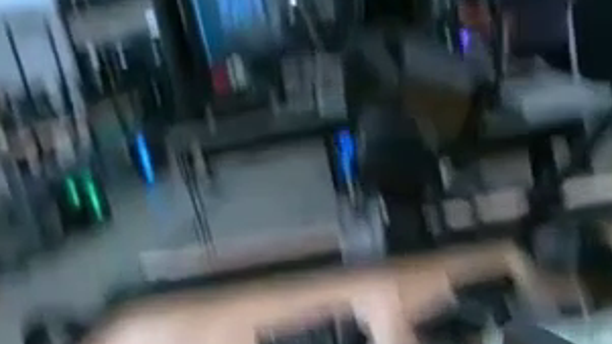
From where this photo was taken, how far away is point column 66, row 11? Report lengths in metres. Return JSON. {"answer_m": 4.738}
From where this photo was taken, how far away is point column 413, row 269? Report lengths in metres. Return JSON. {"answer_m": 0.730}
From where this photo was taken, how far away is point column 11, row 141? Report lengths in metres. Return JSON. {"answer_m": 4.755}
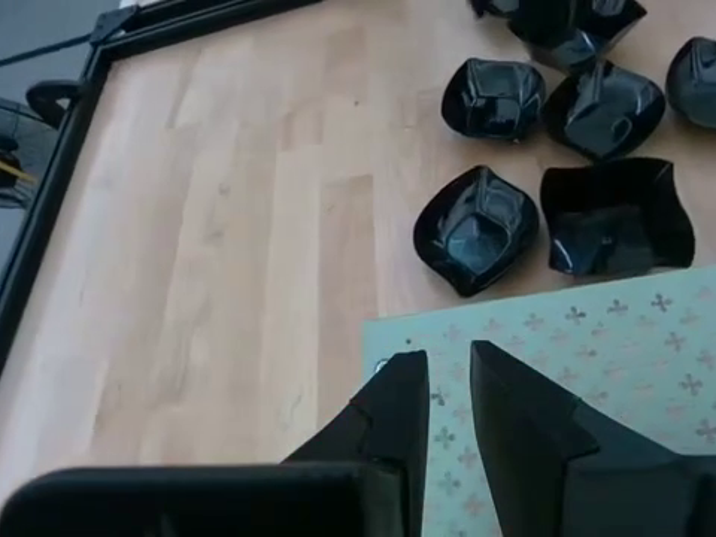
From where this photo was taken, how far away is point column 284, row 175? Report lengths in metres. Return JSON. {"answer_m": 0.465}
From where this photo was taken, how far away is point column 39, row 264? Report lengths in metres. Return JSON. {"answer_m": 0.510}
From where this photo was taken, how far away is point column 76, row 24? Report lengths in metres. Return JSON. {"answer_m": 2.835}
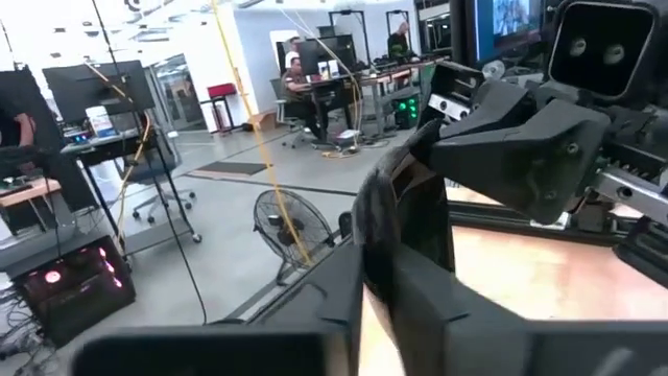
From where this photo was taken, how far away is point column 169, row 25? Report lengths in metres. Return JSON. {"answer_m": 5.598}
From where this photo was taken, how far away is point column 54, row 49? Report lengths in metres. Return JSON. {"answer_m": 4.117}
From where this photo was taken, how far away is point column 143, row 39? Report lengths in metres. Return JSON. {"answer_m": 5.345}
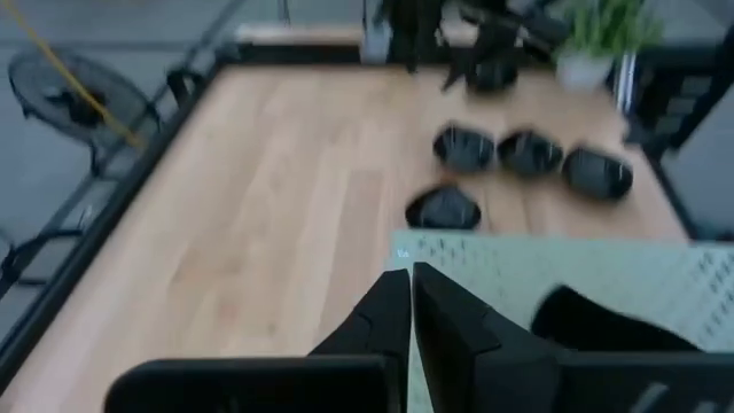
From where this photo was taken, how far away is point column 72, row 68? Report lengths in metres. Return JSON. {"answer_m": 1.418}
From where this photo was taken, how far away is point column 182, row 213? Report lengths in metres. Return JSON. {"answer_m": 0.505}
From where this photo was taken, how far away is point column 427, row 221? Report lengths in metres. Return JSON. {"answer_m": 0.446}
